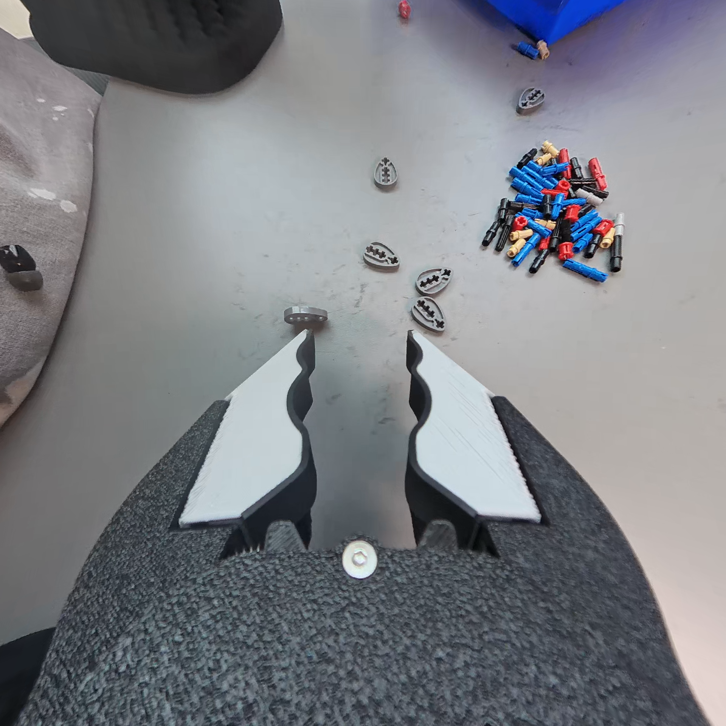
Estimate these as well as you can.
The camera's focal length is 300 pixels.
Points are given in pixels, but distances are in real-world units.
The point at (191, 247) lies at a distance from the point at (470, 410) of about 18.9 cm.
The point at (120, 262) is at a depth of 18.6 cm.
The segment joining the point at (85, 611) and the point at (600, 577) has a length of 8.6 cm.
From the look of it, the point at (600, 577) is 5.3 cm from the camera.
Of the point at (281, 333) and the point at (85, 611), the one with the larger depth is the point at (281, 333).
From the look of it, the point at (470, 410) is 8.9 cm from the camera.
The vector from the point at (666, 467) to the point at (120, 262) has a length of 32.1 cm.
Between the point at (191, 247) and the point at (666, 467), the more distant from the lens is the point at (191, 247).
